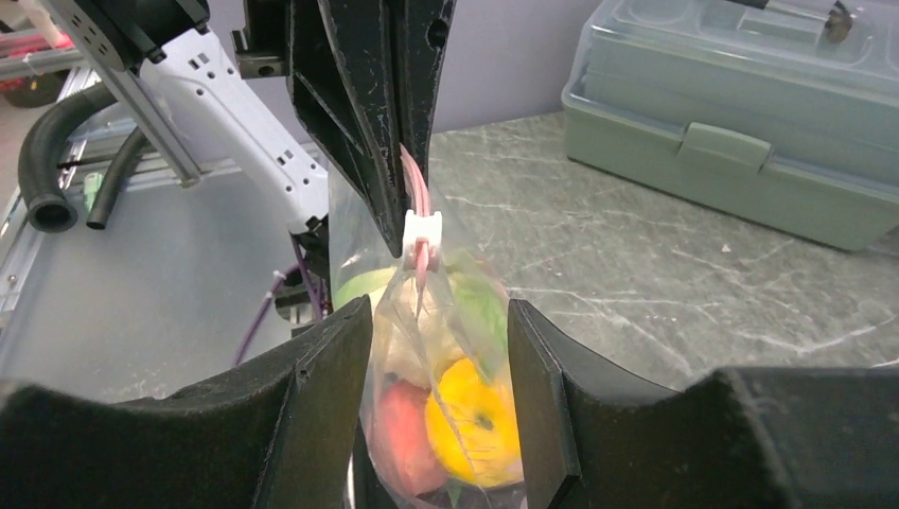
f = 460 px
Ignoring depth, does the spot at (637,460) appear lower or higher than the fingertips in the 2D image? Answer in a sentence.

The spot at (637,460) is lower in the 2D image.

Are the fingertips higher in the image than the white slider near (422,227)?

No.

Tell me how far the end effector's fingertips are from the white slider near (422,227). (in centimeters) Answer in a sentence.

The separation between the fingertips and the white slider near (422,227) measures 3.3cm.

